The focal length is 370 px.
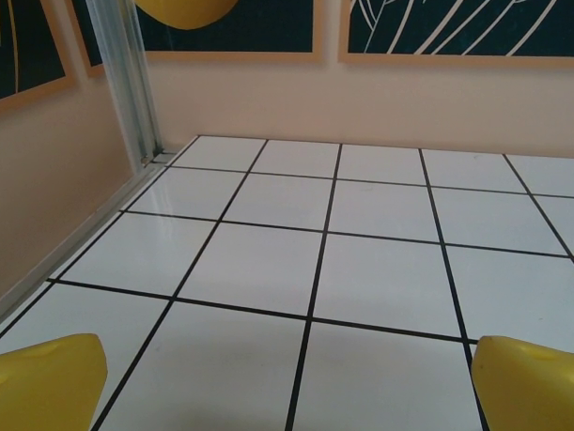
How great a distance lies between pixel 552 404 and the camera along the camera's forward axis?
2.76 inches

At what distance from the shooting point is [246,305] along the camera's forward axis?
26.2cm

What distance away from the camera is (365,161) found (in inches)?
17.69

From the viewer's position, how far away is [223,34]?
0.452 meters

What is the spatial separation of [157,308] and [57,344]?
0.607ft

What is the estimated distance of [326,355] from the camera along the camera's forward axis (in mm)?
227

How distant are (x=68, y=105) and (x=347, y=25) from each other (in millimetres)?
323

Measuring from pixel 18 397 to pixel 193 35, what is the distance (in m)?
0.473

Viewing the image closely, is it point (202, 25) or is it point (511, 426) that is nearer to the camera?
point (511, 426)

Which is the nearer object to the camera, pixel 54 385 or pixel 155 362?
pixel 54 385

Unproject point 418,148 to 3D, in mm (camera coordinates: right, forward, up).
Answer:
(168, 477, 85)

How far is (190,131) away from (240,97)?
0.094 metres

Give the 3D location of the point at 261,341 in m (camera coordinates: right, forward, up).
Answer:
(-0.016, 0.236, -0.081)

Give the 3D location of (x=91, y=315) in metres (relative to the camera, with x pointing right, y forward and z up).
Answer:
(-0.137, 0.256, -0.070)

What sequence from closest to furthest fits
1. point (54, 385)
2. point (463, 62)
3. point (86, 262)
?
point (54, 385) < point (86, 262) < point (463, 62)

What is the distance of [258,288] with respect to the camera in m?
0.276

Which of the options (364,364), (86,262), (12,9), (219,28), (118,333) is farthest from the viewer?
(219,28)

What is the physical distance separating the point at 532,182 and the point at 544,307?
0.195 metres

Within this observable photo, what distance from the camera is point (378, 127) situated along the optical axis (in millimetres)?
480

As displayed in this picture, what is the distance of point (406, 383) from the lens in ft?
0.690

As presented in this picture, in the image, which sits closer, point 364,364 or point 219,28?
point 364,364

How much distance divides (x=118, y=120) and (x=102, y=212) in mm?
158

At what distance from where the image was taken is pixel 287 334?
0.788 feet
